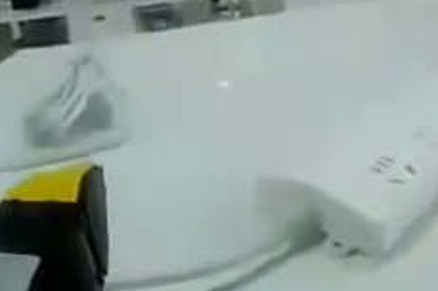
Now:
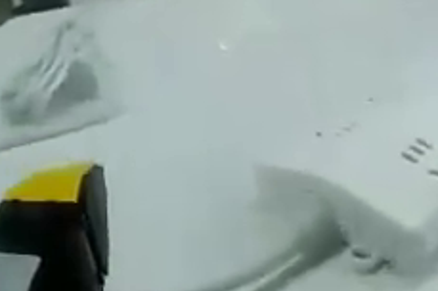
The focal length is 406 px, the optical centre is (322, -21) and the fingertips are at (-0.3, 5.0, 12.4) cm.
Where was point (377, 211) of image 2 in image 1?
[352, 211]
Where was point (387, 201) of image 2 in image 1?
[359, 204]
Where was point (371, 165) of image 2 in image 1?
[348, 176]
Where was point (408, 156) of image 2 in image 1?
[376, 168]
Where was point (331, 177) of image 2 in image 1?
[317, 184]
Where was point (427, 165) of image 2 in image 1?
[390, 176]
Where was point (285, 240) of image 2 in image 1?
[274, 233]
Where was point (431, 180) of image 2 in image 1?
[392, 187]
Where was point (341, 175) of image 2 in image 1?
[324, 183]
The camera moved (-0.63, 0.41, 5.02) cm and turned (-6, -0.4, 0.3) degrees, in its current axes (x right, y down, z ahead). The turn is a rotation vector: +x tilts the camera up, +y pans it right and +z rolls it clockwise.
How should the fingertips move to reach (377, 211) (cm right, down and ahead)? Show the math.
Match in image 1: (352, 211)
Lens distortion: significant, but it mostly cancels in the depth
Corrected for the turn = (352, 211) rotated by (6, 0.4, -0.3) degrees = (354, 158)
Shift in y = 158 − 211 = -53 px
Pixels from centre = 158 − (-21) = 179 px
Depth = (focal length × move down − pixels from centre × move ahead) / shift = (406 × 0.41 − 179 × 5.02) / (-53) = (166.46 − 898.58) / (-53) = -732.12 / (-53) = 13.8 cm
Right of the camera ≈ 2.1 cm
Down from the camera ≈ 9.0 cm
From the fingertips = (right, down, depth) − fingertips = (2.1, 9.0, 13.8) − (-0.3, 5.0, 12.4) = (2.4, 4.0, 1.4) cm
Between the fingers? no
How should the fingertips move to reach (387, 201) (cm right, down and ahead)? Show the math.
Match in image 1: (359, 204)
Lens distortion: significant, but it mostly cancels in the depth
Corrected for the turn = (359, 204) rotated by (6, 0.4, -0.3) degrees = (361, 151)
Shift in y = 151 − 201 = -50 px
Pixels from centre = 151 − (-21) = 172 px
Depth = (focal length × move down − pixels from centre × move ahead) / shift = (406 × 0.41 − 172 × 5.02) / (-50) = (166.46 − 863.44) / (-50) = -696.98 / (-50) = 13.9 cm
Right of the camera ≈ 2.5 cm
Down from the camera ≈ 8.6 cm
From the fingertips = (right, down, depth) − fingertips = (2.5, 8.6, 13.9) − (-0.3, 5.0, 12.4) = (2.8, 3.6, 1.5) cm
Between the fingers? no
